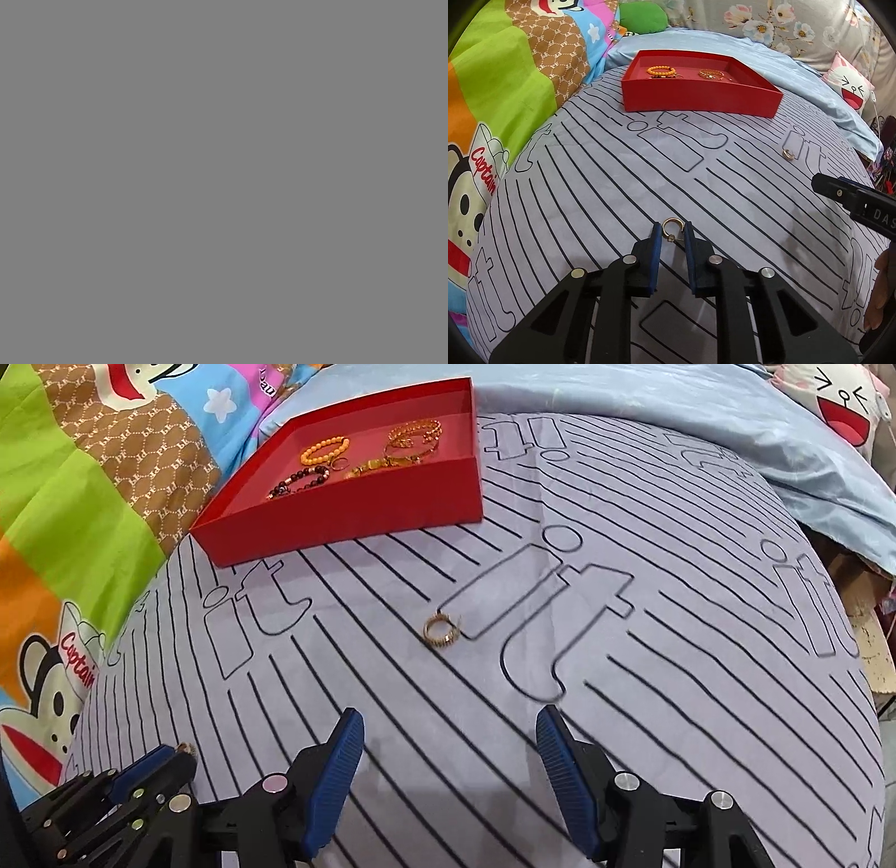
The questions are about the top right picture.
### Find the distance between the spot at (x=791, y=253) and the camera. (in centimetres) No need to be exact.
Around 12cm.

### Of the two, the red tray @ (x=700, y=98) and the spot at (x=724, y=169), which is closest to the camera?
The spot at (x=724, y=169) is nearer the lens.

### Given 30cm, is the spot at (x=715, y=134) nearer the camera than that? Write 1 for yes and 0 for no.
1

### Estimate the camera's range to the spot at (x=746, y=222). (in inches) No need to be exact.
Maybe 5in.

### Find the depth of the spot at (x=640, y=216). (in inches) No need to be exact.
The depth is 5in.

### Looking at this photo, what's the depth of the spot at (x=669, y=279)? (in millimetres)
Close to 106mm.

